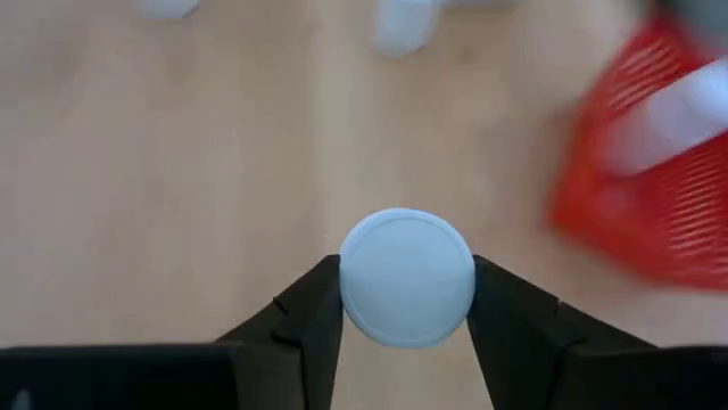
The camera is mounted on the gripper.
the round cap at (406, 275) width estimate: 0.034 m.
